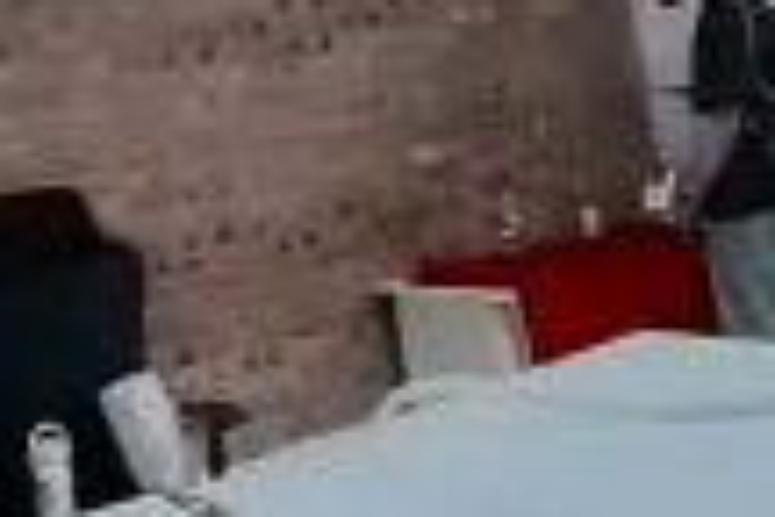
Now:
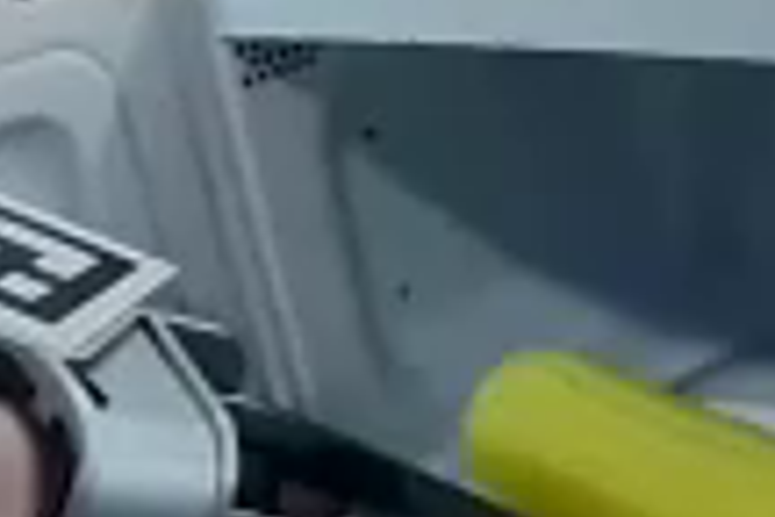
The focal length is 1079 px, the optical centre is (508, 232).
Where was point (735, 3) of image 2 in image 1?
out of view
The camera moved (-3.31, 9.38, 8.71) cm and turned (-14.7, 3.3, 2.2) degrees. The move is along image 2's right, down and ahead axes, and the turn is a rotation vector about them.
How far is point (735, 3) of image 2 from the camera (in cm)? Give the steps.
Same point in image 1: out of view, so can't triangulate
Depth: about 18.6 cm
